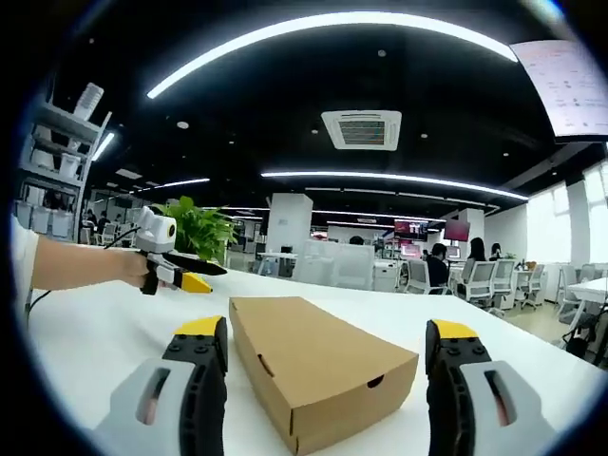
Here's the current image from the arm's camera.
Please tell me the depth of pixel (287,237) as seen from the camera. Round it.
4.9 metres
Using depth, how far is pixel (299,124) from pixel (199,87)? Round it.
1.5 metres
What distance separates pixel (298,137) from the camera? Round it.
2.8 metres
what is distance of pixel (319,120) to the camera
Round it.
2.4 metres
